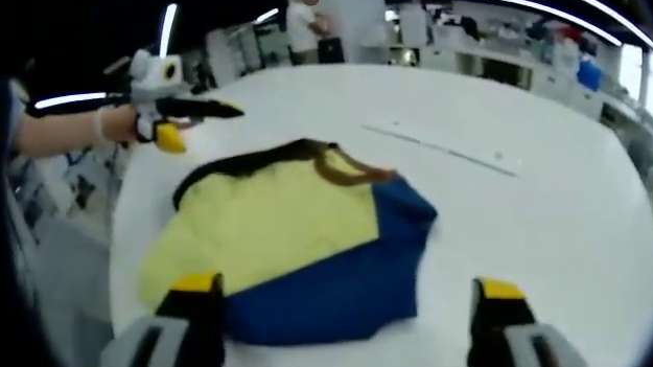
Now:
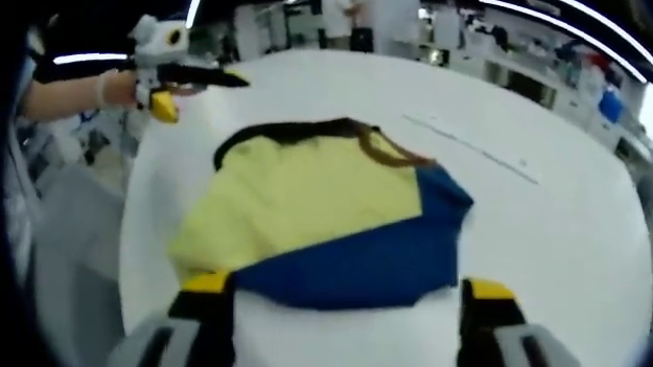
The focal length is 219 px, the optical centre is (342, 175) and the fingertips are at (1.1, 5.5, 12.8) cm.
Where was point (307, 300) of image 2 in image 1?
[265, 339]
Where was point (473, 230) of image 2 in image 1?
[441, 243]
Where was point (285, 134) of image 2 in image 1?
[238, 167]
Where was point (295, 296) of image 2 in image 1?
[253, 335]
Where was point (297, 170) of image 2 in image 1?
[251, 204]
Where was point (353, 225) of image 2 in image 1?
[305, 257]
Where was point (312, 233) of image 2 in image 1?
[265, 269]
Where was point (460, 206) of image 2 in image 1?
[421, 220]
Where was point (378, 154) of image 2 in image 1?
[333, 174]
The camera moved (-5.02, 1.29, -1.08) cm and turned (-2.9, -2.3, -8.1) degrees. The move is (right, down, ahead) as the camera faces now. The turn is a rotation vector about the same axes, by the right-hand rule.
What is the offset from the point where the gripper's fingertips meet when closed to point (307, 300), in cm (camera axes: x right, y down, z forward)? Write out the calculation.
Match in image 1: (265, 339)
Lens distortion: too large to triangulate
Depth ≈ 14.8 cm
Right of the camera ≈ -2.7 cm
Down from the camera ≈ 9.6 cm
From the fingertips = (right, down, depth) - fingertips = (-2.7, 9.6, 14.8) - (1.1, 5.5, 12.8) = (-3.8, 4.1, 2.0) cm
Is that point where the fingertips would close? no
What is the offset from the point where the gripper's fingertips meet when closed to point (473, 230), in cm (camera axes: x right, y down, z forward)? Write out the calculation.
Match in image 1: (441, 243)
Lens distortion: too large to triangulate
Depth ≈ 20.9 cm
Right of the camera ≈ 14.7 cm
Down from the camera ≈ 6.1 cm
From the fingertips = (right, down, depth) - fingertips = (14.7, 6.1, 20.9) - (1.1, 5.5, 12.8) = (13.6, 0.6, 8.1) cm
Is that point where the fingertips would close? no
